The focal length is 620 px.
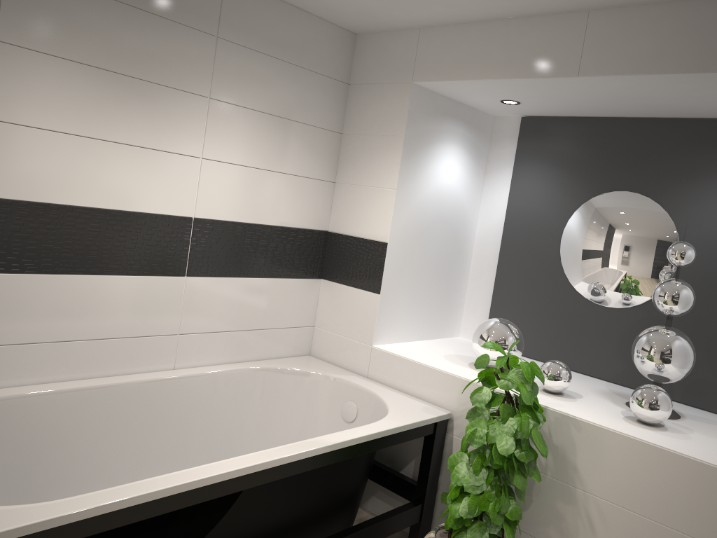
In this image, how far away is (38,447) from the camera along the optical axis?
2427mm

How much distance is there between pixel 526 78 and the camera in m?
2.78

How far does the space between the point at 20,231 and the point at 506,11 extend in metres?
2.23

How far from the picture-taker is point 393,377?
126 inches

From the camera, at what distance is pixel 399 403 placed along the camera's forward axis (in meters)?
2.95

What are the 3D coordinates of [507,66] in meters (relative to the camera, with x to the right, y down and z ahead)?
(0.69, -0.84, 2.84)

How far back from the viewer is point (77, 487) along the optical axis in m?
2.55

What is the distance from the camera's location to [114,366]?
273 cm

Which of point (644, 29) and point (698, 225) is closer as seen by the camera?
point (644, 29)

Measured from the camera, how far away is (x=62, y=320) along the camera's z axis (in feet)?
8.31

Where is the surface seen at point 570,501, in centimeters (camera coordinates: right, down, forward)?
(87, 104, 255)

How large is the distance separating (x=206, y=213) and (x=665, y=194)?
228 cm

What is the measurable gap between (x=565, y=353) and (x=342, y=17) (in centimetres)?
218

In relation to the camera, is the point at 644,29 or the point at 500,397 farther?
the point at 500,397

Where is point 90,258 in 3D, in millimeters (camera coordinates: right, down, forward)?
(-1113, 40, 2579)

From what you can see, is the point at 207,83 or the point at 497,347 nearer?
the point at 497,347

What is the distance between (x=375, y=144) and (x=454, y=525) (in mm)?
1910

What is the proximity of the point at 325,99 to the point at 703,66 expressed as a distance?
183 cm

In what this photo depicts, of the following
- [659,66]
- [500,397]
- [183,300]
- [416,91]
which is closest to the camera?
[659,66]

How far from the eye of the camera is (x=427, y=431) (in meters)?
2.84

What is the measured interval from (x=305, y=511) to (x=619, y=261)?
1.99m

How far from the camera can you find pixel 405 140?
128 inches

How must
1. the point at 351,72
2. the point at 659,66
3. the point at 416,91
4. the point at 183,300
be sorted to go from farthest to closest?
the point at 351,72
the point at 416,91
the point at 183,300
the point at 659,66
